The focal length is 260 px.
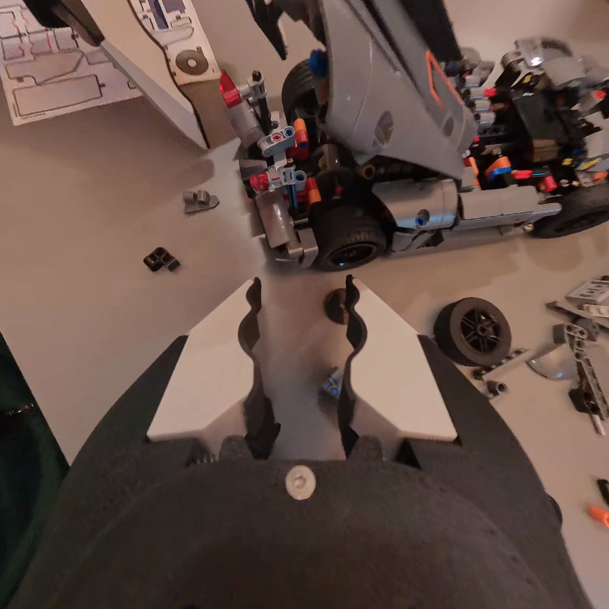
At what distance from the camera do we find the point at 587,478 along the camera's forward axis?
0.16 meters

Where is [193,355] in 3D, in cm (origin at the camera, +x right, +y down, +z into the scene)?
(-3.6, 1.7, 8.2)

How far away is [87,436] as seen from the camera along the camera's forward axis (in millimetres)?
144

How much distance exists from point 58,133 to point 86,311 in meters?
0.13

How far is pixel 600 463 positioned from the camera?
0.532ft

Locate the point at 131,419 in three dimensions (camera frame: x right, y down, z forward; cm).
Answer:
(-4.3, 2.9, 6.4)

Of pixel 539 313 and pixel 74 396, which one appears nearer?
pixel 74 396

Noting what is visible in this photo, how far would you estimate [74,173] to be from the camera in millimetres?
176

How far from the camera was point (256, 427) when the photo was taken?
0.253 feet

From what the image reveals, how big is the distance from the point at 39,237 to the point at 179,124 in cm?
11.6

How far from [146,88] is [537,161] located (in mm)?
231

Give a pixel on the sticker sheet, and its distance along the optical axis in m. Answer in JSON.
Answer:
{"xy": [56, 80], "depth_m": 0.189}

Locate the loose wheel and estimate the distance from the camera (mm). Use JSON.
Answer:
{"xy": [473, 329], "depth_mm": 158}

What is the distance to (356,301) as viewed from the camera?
11.1 centimetres

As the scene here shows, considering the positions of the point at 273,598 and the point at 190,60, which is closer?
the point at 273,598

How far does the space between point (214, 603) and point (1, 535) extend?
20.1 centimetres

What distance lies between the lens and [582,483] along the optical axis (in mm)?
159

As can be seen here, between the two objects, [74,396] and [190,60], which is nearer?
[74,396]

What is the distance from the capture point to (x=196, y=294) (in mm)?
166
